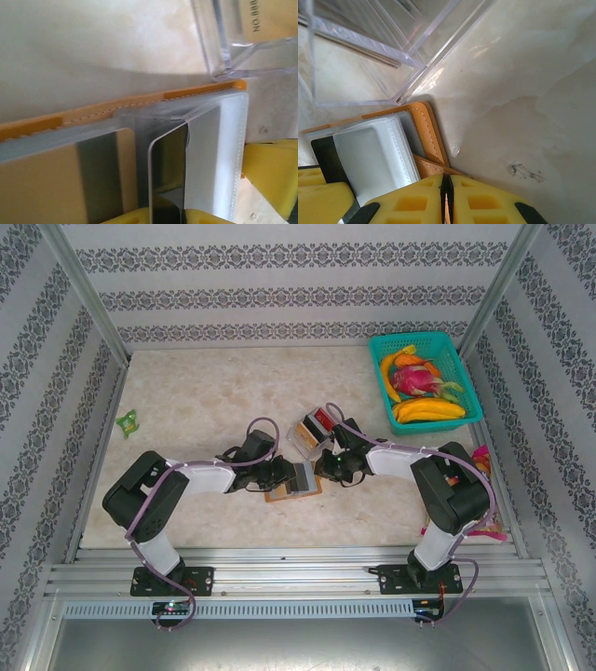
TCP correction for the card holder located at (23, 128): 4 cm left / 4 cm up
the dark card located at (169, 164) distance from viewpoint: 8 cm
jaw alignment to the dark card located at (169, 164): 0 cm left / 3 cm up
